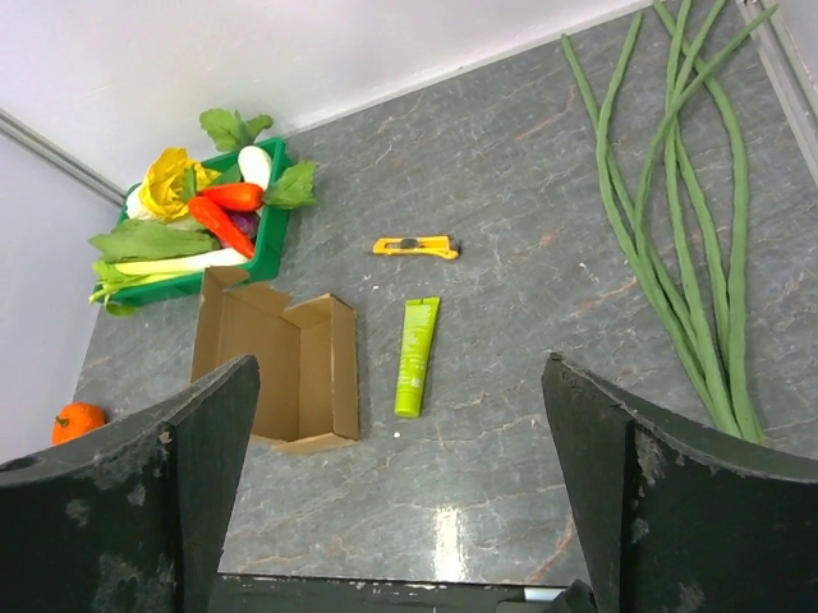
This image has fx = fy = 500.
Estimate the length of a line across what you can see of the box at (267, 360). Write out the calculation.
True span ≈ 19.6 cm
Edges: (193, 360), (355, 360)
Span in the image = 355 − 193 = 162 px
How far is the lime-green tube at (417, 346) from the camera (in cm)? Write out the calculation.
True span ≈ 15.3 cm
Edges: (409, 418), (423, 297)
Span in the image = √((423 − 409)² + (418 − 297)²) = 122 px
Depth = focal length × true span / span in the image = 500 × 15.3 / 122 = 62.7 cm
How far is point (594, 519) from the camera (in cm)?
11.1
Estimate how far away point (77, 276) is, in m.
0.986
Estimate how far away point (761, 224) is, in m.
0.503
